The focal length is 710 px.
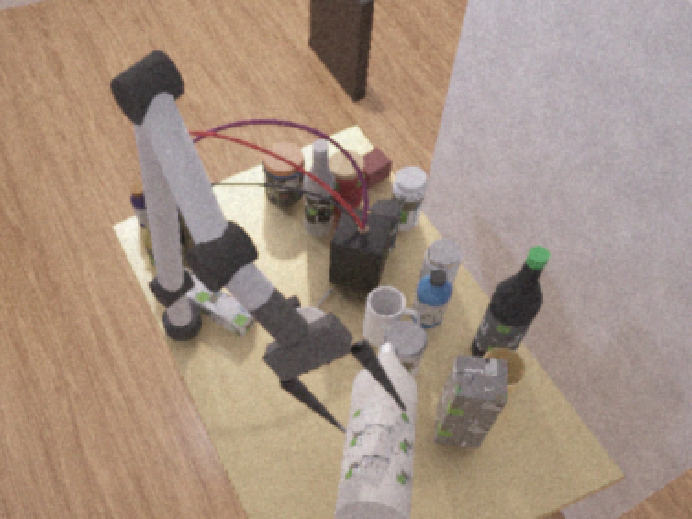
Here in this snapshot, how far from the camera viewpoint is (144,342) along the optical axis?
2.31m

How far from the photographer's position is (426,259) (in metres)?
1.40

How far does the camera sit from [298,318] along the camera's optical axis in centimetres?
86.0

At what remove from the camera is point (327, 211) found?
1.47 meters

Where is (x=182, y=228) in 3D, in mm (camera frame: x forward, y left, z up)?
(1447, 334, 67)

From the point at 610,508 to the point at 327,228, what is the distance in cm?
101.6

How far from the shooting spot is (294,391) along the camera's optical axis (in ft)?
3.03

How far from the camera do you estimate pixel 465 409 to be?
3.762ft

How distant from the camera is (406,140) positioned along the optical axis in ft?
9.42

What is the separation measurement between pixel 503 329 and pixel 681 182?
35.9cm

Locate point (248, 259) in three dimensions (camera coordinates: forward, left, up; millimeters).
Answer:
(816, 111, 1)

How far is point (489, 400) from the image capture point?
1.11m

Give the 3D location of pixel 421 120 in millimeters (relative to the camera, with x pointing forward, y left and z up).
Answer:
(2933, -272, 525)

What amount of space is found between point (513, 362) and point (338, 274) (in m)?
0.36

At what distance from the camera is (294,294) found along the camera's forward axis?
1.44m
